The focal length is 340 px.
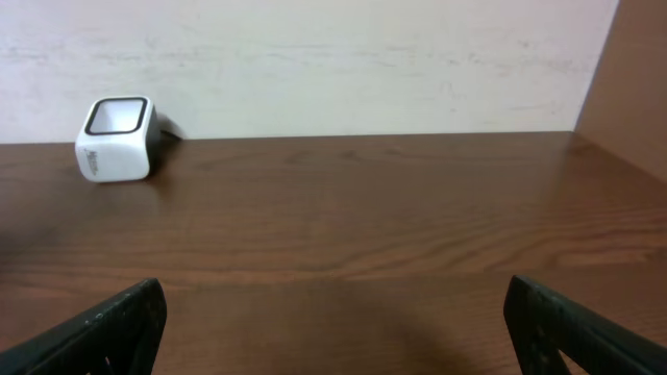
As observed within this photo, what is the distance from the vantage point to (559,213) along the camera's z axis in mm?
424

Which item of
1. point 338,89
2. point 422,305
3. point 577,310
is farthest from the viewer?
point 338,89

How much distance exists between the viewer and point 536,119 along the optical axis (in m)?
0.649

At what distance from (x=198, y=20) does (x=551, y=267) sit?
22.25 inches

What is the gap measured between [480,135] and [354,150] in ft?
0.830

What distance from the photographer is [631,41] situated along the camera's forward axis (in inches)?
21.48

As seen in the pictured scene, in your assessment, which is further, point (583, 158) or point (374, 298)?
point (583, 158)

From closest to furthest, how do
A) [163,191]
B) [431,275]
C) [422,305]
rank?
[422,305]
[431,275]
[163,191]

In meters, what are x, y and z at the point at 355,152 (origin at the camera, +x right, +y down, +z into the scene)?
(0.043, -0.056, 0.566)

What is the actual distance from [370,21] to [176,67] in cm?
31.8

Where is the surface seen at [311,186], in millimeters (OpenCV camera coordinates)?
(-27, 1, 471)

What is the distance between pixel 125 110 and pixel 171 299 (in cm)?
32.6

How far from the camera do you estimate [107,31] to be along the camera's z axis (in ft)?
1.654

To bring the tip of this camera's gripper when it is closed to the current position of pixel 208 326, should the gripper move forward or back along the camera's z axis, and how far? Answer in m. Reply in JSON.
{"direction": "forward", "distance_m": 0.183}

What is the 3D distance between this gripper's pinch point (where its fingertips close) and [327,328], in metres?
0.199

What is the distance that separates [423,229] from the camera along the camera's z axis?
39.0 centimetres

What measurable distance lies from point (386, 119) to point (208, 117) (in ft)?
1.030

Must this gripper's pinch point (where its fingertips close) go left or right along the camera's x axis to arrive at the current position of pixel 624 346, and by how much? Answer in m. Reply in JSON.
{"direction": "right", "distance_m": 0.052}

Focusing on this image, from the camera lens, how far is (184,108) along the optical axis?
1.880 feet

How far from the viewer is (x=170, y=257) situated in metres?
0.347

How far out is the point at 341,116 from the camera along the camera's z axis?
607mm

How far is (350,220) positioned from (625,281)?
11.00 inches

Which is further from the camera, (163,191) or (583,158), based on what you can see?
(583,158)

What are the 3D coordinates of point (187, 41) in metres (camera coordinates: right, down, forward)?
(-0.222, -0.225, 0.521)

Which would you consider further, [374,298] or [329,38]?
[329,38]

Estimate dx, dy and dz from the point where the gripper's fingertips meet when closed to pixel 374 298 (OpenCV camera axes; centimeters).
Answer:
(4.0, 6.6, 20.9)

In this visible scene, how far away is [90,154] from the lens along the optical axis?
0.444 meters
